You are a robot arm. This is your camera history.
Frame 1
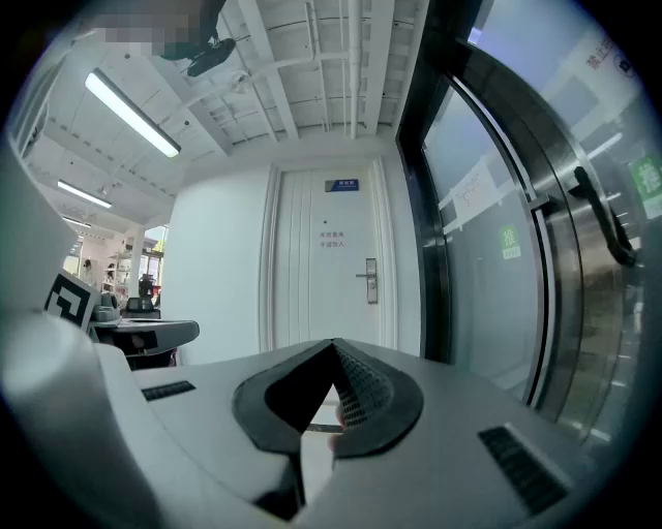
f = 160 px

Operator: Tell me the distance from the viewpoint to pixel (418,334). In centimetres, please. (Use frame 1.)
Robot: 99.0 centimetres
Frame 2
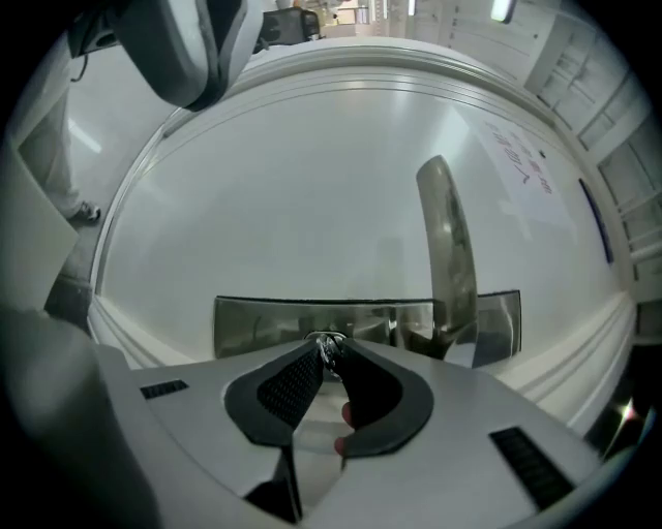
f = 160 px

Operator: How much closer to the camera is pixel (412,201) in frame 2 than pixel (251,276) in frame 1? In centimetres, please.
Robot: 100.1 centimetres
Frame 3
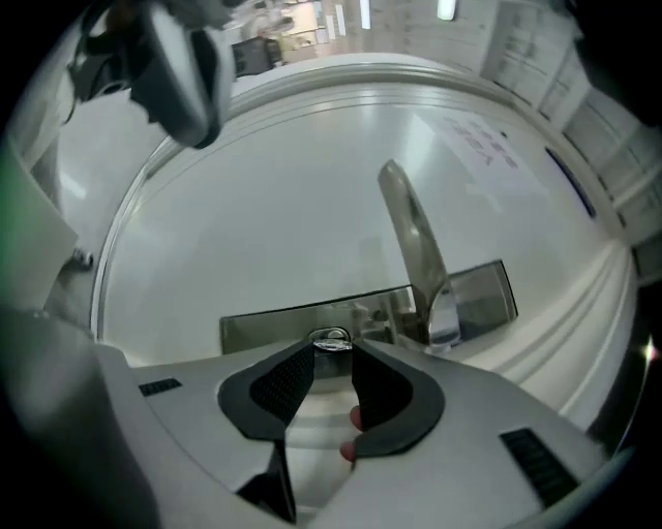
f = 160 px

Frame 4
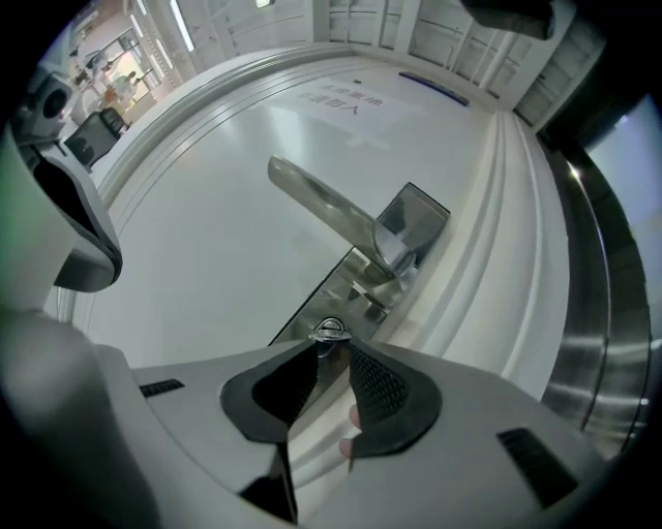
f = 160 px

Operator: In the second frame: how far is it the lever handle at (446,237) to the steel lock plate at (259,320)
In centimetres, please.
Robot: 15.5 centimetres
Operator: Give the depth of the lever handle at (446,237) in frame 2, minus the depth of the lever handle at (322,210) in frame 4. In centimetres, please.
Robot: -3.3 centimetres
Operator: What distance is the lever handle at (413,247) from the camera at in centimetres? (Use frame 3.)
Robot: 8.7 centimetres
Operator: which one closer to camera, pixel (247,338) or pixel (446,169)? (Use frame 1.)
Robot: pixel (446,169)
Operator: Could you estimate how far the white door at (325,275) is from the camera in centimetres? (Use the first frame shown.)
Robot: 115.0 centimetres
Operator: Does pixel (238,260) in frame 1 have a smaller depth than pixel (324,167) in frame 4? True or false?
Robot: false
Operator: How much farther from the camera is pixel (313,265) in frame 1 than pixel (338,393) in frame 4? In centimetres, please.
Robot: 105.1 centimetres
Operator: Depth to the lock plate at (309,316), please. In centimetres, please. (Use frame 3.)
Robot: 13.9 centimetres
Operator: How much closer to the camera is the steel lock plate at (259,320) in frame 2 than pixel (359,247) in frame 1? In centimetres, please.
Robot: 102.4 centimetres
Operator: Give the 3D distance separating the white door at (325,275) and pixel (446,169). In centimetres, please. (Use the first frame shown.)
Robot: 110.7 centimetres
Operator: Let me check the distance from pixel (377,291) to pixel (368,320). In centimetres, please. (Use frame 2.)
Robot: 2.7 centimetres
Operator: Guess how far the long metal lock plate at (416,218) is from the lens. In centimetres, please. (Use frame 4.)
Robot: 16.4 centimetres
